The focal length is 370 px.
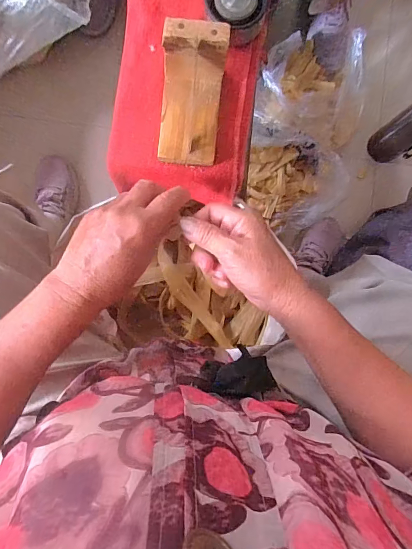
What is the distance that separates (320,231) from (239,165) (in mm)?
432

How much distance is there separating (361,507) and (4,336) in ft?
0.91

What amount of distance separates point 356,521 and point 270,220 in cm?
63.4

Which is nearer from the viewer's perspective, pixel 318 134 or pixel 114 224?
pixel 114 224

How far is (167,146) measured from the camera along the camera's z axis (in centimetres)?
38.3

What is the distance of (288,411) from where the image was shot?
12.09 inches

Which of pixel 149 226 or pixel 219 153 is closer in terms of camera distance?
pixel 149 226

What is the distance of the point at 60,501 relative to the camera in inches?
7.39

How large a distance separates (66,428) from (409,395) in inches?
10.16

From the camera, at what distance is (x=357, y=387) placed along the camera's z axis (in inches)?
12.24

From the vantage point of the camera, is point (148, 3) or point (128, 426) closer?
point (128, 426)

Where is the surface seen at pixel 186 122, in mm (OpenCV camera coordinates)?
(-20, -159, 385)

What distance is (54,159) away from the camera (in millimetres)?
757

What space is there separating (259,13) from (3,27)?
52.0 centimetres

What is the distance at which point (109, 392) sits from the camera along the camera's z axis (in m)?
0.27

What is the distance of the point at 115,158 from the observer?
399 millimetres

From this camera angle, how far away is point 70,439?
218 millimetres

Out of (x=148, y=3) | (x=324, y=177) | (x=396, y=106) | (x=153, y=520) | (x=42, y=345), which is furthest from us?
(x=396, y=106)

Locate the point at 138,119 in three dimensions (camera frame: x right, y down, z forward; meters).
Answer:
(-0.072, -0.167, 0.396)

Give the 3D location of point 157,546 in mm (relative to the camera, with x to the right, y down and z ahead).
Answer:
(-22, 126, 170)

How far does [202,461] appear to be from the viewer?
21.8cm

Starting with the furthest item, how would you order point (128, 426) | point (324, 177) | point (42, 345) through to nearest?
point (324, 177), point (42, 345), point (128, 426)

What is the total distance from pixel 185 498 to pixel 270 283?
170mm
